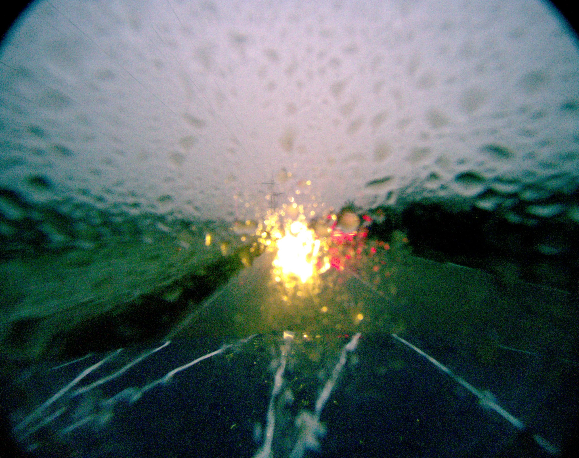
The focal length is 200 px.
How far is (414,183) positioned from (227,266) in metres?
27.2

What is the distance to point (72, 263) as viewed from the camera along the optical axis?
29997 mm

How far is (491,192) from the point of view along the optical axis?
12.2 metres

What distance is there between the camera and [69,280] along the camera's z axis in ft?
64.0

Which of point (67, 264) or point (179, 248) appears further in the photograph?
point (179, 248)

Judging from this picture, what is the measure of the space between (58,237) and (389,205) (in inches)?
2841

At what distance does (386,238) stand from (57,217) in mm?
70663

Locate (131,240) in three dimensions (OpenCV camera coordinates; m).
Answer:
(-62.47, 3.52, 79.89)

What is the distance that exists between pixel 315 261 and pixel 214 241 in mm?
69685

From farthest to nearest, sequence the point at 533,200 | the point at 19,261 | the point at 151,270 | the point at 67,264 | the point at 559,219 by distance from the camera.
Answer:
1. the point at 19,261
2. the point at 67,264
3. the point at 151,270
4. the point at 559,219
5. the point at 533,200

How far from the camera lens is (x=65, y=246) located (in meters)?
55.0

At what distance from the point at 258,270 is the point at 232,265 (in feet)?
5.98

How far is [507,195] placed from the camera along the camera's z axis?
13499 mm

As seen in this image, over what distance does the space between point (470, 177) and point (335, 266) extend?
31.6 ft

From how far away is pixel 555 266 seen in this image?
32.6ft

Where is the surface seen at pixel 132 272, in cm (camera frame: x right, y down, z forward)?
(-1777, 467, 2282)

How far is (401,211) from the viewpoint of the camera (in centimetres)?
2384

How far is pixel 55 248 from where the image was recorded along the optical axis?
48.1 meters

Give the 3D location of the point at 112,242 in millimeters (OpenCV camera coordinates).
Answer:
(-56685, 3635, 64580)

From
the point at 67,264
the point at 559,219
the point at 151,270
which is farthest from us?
the point at 67,264

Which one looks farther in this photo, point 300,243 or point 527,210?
point 300,243

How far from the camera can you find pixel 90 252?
42341mm

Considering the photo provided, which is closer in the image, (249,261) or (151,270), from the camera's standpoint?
(249,261)
